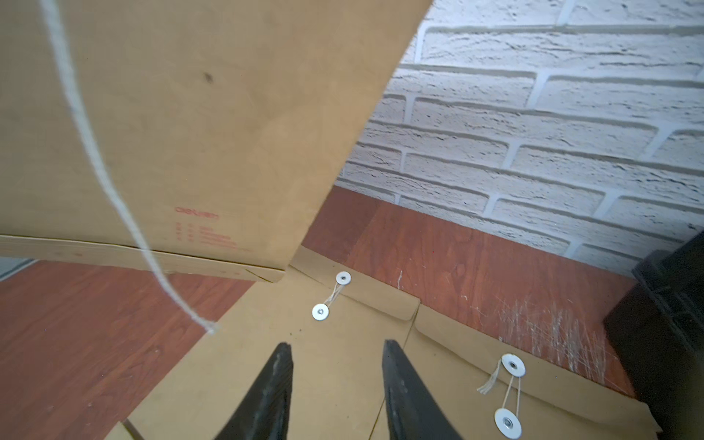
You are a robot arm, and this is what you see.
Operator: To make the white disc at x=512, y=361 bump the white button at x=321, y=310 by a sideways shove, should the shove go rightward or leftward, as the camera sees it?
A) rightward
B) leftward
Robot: B
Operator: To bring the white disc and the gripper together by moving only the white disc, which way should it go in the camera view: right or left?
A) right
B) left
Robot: B
